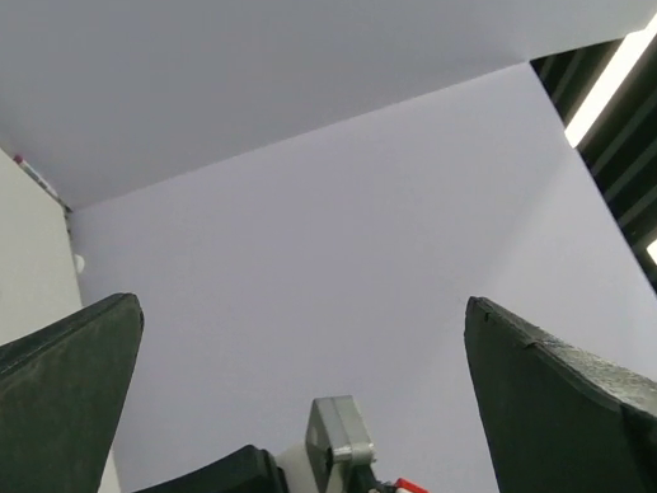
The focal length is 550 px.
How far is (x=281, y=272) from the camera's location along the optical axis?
3.141 feet

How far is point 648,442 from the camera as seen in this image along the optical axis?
65 millimetres

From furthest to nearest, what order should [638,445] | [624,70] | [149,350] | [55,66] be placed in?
1. [624,70]
2. [149,350]
3. [55,66]
4. [638,445]

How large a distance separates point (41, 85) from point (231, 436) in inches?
22.91

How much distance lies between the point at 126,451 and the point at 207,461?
13.0 centimetres

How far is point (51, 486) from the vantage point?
100 mm

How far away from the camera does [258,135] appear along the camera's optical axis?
3.304 feet

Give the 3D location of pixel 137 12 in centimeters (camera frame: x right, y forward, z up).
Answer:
(-24.4, 69.5, 30.0)

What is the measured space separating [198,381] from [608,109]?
2.65 meters

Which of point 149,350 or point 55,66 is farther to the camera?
point 149,350

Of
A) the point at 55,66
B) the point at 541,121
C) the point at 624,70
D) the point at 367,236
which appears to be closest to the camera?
the point at 55,66

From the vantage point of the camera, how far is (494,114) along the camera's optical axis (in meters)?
1.07

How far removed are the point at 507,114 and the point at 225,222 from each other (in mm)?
580

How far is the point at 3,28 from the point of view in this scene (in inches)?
25.69

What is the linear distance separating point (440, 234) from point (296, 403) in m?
0.38

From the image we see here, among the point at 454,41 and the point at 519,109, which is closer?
the point at 454,41

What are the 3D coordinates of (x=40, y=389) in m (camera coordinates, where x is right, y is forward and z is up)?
(-0.051, 0.096, -0.025)

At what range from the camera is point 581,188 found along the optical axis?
1.00 m

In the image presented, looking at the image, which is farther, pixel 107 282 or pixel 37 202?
pixel 107 282

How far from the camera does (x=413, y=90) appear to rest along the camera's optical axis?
1.04 meters

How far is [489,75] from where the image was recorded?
1.10 m

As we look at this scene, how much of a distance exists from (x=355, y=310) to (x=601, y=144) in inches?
97.29

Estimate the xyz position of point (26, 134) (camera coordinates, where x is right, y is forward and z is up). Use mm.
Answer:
(-456, 814, 169)
